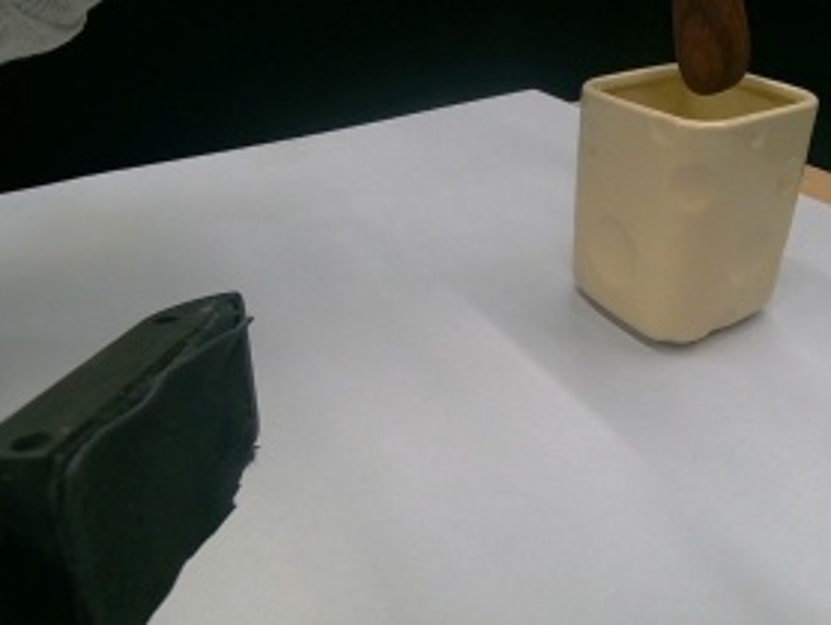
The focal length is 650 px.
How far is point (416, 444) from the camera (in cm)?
25.4
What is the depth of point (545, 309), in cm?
33.3
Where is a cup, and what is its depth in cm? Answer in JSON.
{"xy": [689, 207], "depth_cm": 26.1}
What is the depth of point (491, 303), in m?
0.338
